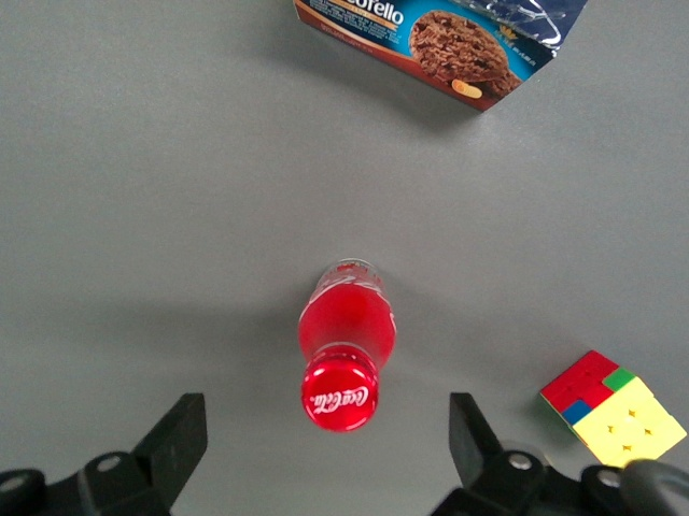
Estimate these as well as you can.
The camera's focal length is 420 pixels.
**Which way is the cookie box at (475, 48) from the fingertips, left or right, and how far?
[A] 80 millimeters right
[B] 80 millimeters left**
A

**Which way is the red cap at (340, 376) from the fingertips, left or right, and how far? A rough figure will do.**
7 millimeters right

**Which way is the coke bottle at (348, 330) from the fingertips, left or right, and how far? A rough figure will do.**
9 millimeters right

**Give the vertical distance between the gripper's pointing direction and the red cap at (340, 376) in the hand-mounted camera view. A rough figure will do.**
15 millimeters up

**if the hand moves 30 millimeters straight ahead, does it still fall short of the coke bottle at (348, 330)
[A] Yes
[B] No**
B

